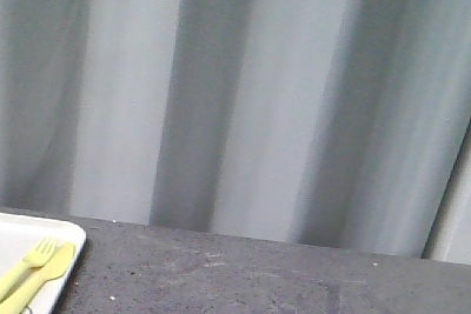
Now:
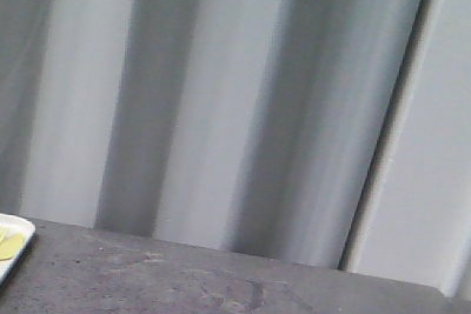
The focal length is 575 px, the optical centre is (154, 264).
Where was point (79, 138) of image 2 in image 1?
[127, 126]
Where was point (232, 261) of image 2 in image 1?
[301, 257]
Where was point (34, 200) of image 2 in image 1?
[85, 194]
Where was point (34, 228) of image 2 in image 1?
[85, 234]
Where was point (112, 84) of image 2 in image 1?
[160, 65]
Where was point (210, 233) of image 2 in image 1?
[275, 222]
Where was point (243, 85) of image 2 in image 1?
[310, 55]
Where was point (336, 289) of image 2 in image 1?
[423, 287]
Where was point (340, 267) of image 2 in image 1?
[426, 253]
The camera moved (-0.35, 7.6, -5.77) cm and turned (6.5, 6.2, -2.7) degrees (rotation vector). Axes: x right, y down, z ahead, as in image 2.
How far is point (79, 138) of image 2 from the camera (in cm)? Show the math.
Match in image 1: (127, 126)
Lens distortion: small
Corrected for the turn = (127, 126) rotated by (-6.5, -6.2, 2.7) degrees = (70, 190)
Shift in y = 190 - 138 = 52 px
Pixels from centre = 190 - 264 = -74 px
Depth = (focal length * move down - pixels from centre * move ahead) / shift = (575 * 7.6 - (-74) * (-5.77)) / 52 = (4370 - 426.98) / 52 = 3943.02 / 52 = 75.8 cm
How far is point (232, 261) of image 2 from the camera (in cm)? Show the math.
Match in image 1: (301, 257)
Lens distortion: small
Corrected for the turn = (301, 257) rotated by (-6.5, -6.2, 2.7) degrees = (235, 327)
Shift in y = 327 - 261 = 66 px
Pixels from centre = 327 - 264 = 63 px
Depth = (focal length * move down - pixels from centre * move ahead) / shift = (575 * 7.6 - 63 * (-5.77)) / 66 = (4370 - (-363.51)) / 66 = 4733.51 / 66 = 71.7 cm
